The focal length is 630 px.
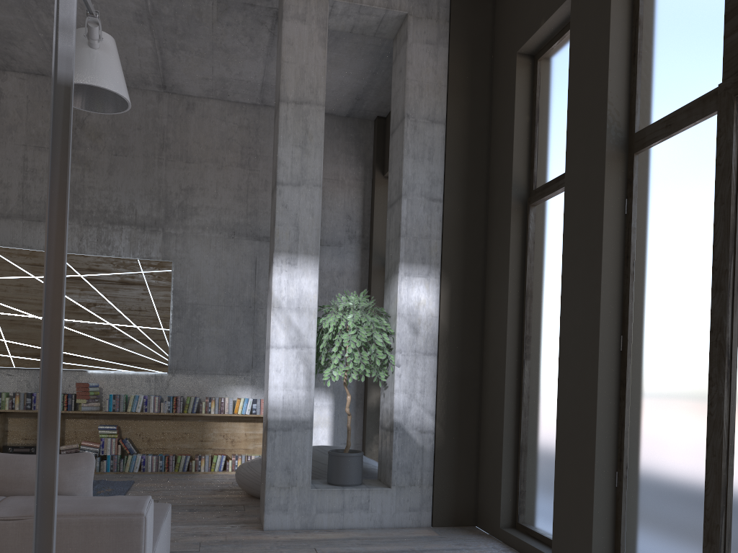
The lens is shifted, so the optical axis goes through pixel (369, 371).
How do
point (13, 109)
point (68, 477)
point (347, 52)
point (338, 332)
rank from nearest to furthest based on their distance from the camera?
point (68, 477) → point (338, 332) → point (347, 52) → point (13, 109)

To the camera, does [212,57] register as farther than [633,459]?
Yes

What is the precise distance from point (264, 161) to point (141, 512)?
23.5 ft

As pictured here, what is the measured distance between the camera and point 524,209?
5.55 meters

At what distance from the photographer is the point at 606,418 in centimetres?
420

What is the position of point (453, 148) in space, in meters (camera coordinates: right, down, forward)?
(0.79, -2.09, 5.92)

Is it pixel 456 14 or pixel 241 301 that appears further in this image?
pixel 241 301

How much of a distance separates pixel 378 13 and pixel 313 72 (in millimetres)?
899

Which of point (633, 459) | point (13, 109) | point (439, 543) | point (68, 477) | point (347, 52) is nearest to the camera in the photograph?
point (68, 477)

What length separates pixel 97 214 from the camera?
8.36m

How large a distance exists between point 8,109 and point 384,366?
6.22 meters

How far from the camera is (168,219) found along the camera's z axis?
8.58 metres

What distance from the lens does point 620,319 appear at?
4220 mm

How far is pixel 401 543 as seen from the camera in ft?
17.3

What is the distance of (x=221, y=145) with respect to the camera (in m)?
8.74

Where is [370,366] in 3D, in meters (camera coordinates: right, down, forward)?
(0.02, -0.05, 6.03)

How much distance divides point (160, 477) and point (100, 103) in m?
5.14

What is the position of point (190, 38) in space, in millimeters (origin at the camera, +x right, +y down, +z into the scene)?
(-2015, -3767, 7140)

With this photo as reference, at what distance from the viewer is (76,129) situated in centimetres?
829

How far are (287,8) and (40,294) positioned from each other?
485 centimetres

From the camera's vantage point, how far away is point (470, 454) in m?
5.98

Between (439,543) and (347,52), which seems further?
(347,52)

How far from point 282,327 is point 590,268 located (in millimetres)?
2609
